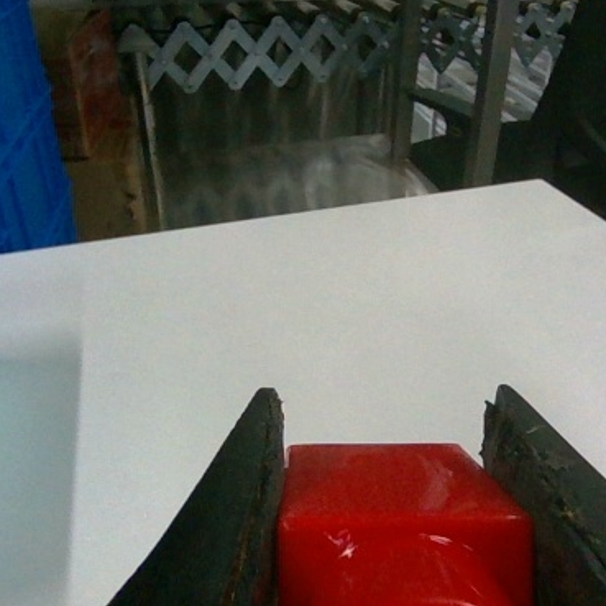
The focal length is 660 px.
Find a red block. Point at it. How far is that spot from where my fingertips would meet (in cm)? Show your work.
Where the fingertips would meet: at (381, 419), depth ~ 10.1 cm
Red block: at (406, 549), depth ~ 7.7 cm
Ahead = object depth - fingertip depth = 7.7 - 10.1 = -2.4 cm
Right of the fingertips ~ 0.1 cm
Down from the fingertips ~ 1.0 cm
Total distance = sqrt(ahead**2 + right**2 + down**2) = sqrt((-2.4)**2 + 0.1**2 + 1.0**2) = 2.6 cm
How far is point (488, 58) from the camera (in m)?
1.09
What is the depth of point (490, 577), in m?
0.07
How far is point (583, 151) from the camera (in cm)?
131.1
